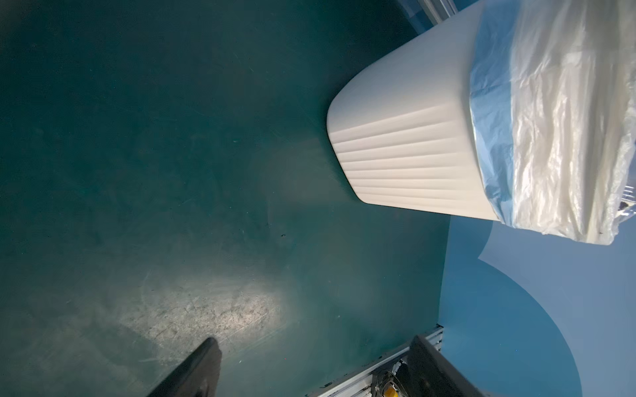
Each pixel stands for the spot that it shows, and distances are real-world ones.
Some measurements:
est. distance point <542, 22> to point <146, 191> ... 345 millimeters
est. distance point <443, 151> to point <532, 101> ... 83 millimeters
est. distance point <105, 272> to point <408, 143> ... 339 millimeters
